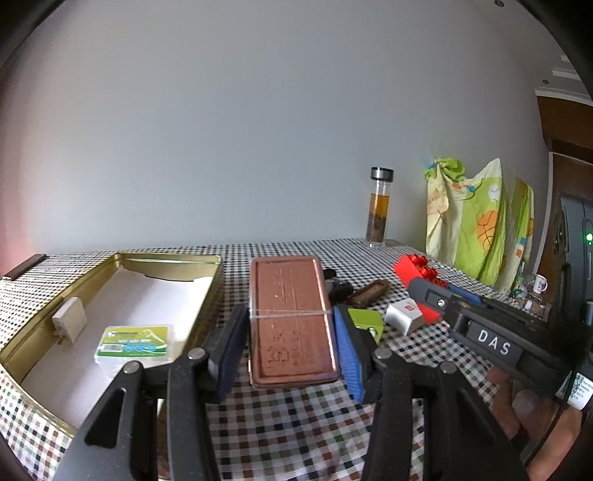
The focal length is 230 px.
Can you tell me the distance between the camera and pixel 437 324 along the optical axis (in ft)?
0.834

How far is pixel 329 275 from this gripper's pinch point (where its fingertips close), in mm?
188

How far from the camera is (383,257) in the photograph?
0.511m

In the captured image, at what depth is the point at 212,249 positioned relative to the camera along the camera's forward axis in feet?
1.588

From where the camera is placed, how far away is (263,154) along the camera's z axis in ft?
1.601

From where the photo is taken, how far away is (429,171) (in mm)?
631

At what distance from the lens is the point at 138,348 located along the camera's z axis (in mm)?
147

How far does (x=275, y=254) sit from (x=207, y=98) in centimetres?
39.6

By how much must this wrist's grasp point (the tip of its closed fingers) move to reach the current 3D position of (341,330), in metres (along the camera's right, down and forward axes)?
(0.023, 0.001, -0.034)

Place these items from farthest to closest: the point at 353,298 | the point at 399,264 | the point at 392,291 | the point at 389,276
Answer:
the point at 389,276 → the point at 392,291 → the point at 353,298 → the point at 399,264

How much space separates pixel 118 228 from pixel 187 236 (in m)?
0.187

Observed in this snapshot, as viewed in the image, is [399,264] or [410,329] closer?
[399,264]

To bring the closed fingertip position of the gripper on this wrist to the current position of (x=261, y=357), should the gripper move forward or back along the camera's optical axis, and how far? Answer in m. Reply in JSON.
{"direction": "back", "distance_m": 0.034}

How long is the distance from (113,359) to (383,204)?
61.4 centimetres

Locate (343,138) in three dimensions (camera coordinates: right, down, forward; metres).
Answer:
(0.138, -0.298, 0.529)

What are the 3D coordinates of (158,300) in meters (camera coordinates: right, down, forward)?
(-0.176, 0.065, 0.261)

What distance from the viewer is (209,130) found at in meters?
0.433

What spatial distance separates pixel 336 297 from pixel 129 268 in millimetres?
324

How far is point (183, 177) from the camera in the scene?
45.2 centimetres

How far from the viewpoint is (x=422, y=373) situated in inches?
2.58

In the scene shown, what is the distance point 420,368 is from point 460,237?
813mm

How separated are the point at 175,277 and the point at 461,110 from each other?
45.38 inches

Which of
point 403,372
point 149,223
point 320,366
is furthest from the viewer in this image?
point 149,223

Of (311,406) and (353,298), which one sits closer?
(311,406)

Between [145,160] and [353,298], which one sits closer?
[353,298]

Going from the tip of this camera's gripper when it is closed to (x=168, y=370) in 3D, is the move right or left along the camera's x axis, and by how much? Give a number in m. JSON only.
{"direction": "left", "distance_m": 0.046}

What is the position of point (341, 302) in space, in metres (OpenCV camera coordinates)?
(0.071, 0.070, 0.304)
